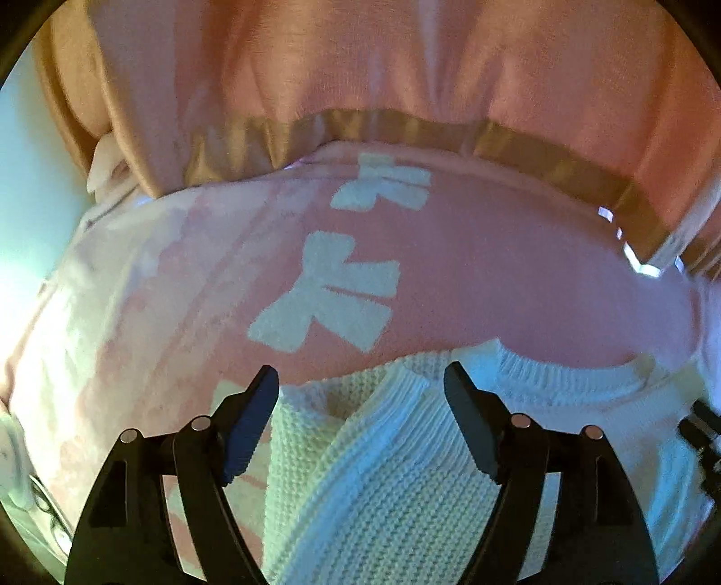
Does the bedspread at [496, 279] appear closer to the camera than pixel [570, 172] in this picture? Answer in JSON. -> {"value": true}
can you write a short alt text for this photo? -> a pale knit garment lies on pinkish fabric with a bow print, with black gripper fingers in front.
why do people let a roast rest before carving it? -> so it keeps more of its juices
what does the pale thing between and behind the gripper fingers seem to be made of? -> chunky knitted yarn
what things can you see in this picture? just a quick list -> knitted garment, bow-patterned fabric, orange cloth, black gripper fingers
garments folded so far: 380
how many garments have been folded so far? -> 380 garments
